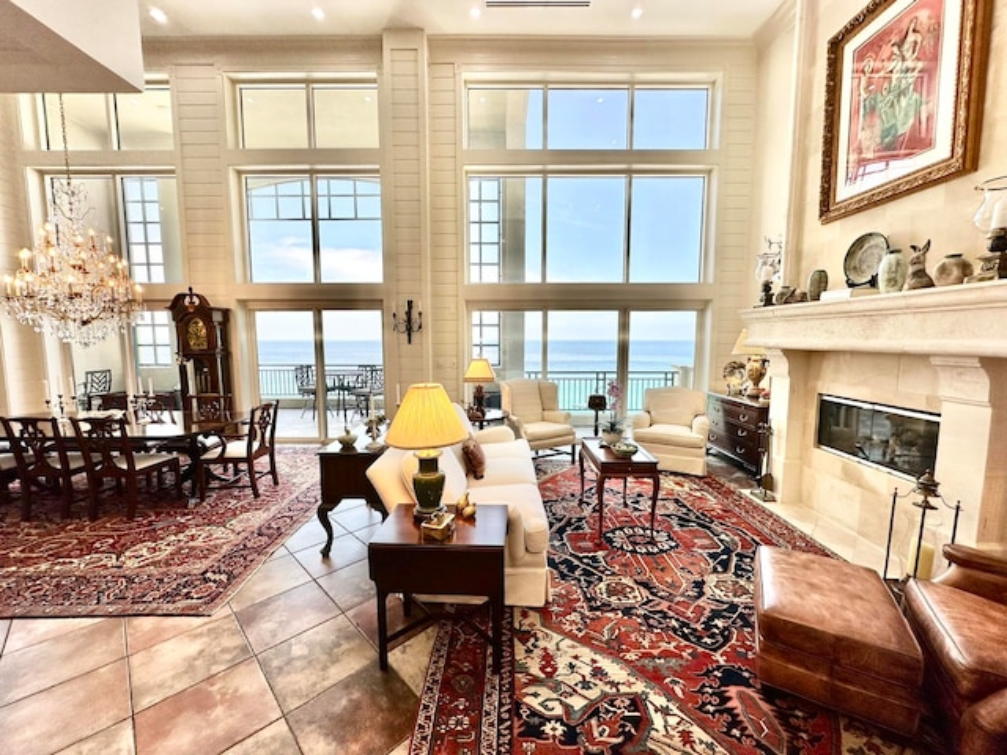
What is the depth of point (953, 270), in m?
2.348
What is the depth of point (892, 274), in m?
2.742
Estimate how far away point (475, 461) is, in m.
3.096
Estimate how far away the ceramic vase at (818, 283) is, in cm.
343.2
